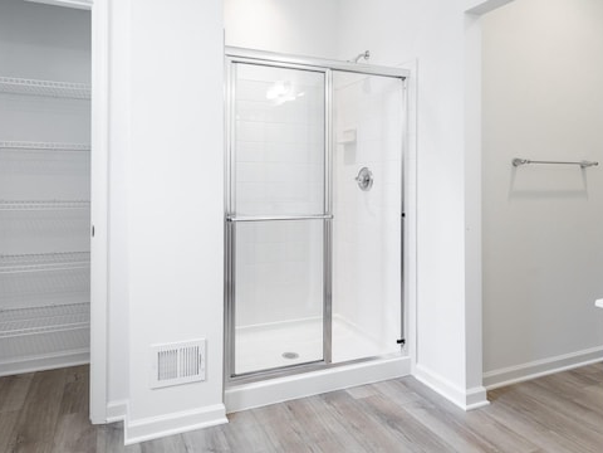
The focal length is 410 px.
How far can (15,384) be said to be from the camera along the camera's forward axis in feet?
7.88

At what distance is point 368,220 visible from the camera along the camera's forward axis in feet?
10.2

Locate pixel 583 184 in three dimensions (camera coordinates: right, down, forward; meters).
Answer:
(1.91, -0.29, 3.01)

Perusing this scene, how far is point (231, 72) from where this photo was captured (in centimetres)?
223

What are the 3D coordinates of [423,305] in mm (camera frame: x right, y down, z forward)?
(757, 491, 2667)

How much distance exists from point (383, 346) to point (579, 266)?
1.44 metres

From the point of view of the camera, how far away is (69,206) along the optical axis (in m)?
2.65

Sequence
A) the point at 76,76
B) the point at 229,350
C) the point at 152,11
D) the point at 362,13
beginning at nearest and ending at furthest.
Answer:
1. the point at 152,11
2. the point at 229,350
3. the point at 76,76
4. the point at 362,13

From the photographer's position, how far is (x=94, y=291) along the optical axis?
6.67 ft

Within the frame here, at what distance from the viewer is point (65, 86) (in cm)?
252

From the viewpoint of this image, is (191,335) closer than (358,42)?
Yes

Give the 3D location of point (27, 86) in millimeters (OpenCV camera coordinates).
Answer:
(-1739, -889, 2479)

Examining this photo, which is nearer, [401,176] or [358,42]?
[401,176]

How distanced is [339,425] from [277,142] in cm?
179

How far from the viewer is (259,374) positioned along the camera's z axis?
7.69 feet

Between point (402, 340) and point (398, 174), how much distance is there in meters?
1.09

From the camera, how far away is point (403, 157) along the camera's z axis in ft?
9.07

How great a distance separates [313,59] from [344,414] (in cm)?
198

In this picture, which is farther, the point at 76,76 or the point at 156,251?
the point at 76,76

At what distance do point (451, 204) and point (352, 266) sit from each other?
3.46 ft

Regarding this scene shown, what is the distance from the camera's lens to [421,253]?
2.68m

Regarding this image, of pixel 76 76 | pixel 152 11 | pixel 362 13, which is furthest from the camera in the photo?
pixel 362 13

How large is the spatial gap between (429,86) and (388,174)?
0.62m
